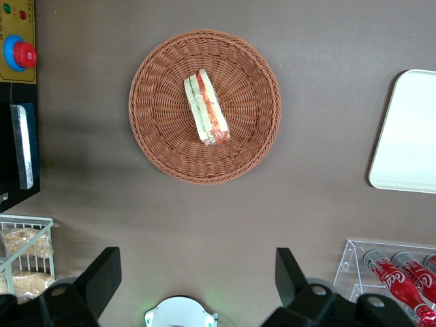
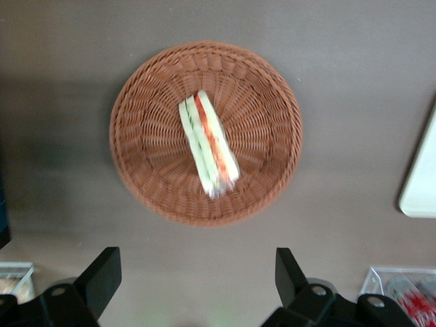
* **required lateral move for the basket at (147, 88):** left
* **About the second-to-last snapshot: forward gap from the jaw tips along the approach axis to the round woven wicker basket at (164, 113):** 407 mm
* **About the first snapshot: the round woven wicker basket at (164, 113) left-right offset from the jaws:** 102 mm left
